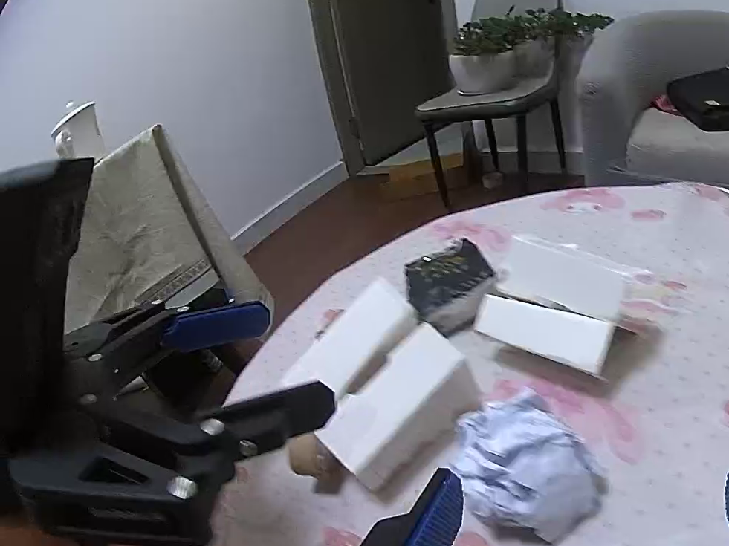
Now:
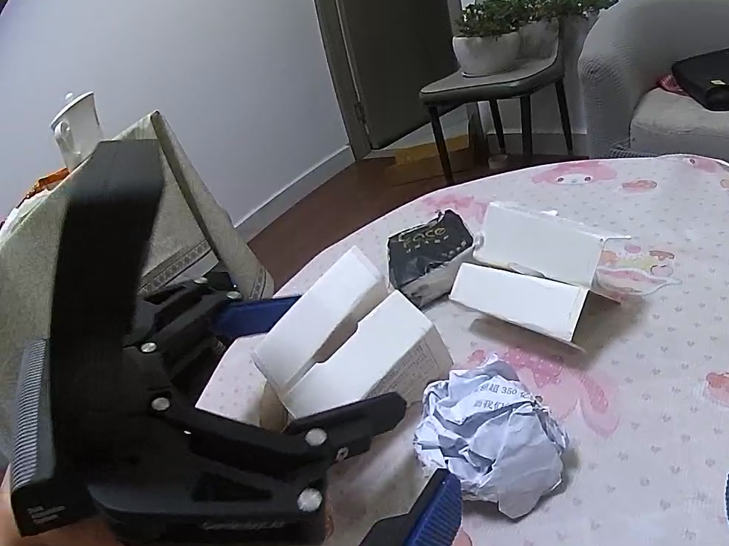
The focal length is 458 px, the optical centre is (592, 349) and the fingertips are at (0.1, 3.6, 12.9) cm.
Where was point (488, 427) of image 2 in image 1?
[527, 458]
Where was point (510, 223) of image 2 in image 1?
[535, 258]
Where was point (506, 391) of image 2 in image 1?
[542, 423]
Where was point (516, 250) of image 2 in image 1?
[540, 284]
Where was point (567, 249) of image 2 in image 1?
[592, 284]
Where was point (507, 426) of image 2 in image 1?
[545, 456]
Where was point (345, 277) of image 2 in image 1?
[375, 308]
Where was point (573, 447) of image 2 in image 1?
[604, 475]
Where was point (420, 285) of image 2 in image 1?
[442, 314]
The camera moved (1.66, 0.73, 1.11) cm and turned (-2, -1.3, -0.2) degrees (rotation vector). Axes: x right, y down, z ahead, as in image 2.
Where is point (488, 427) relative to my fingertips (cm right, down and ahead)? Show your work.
Match in image 1: (527, 458)
Lens distortion: small
Without the rotation = (527, 458) rotated by (2, 1.3, 0.2) degrees = (538, 441)
Disparity in x = 538 - 488 = 50 px
Pixels from centre = 538 - 592 = -54 px
Depth = (focal length * move right - pixels from centre * move ahead) / disparity = (458 * 1.66 - (-54) * 1.11) / 50 = (760.28 - (-59.94)) / 50 = 820.22 / 50 = 16.4 cm
Right of the camera ~ -3.9 cm
Down from the camera ~ 2.9 cm
Offset = (right, down, depth) - fingertips = (-3.9, 2.9, 16.4) - (0.1, 3.6, 12.9) = (-4.0, -0.7, 3.5) cm
Between the fingers? no
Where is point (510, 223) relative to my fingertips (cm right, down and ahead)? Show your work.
Match in image 1: (535, 258)
Lens distortion: too large to triangulate
Depth by eye ~ 22.7 cm
Right of the camera ~ -4.3 cm
Down from the camera ~ -6.5 cm
Offset = (right, down, depth) - fingertips = (-4.3, -6.5, 22.7) - (0.1, 3.6, 12.9) = (-4.4, -10.1, 9.8) cm
Between the fingers? no
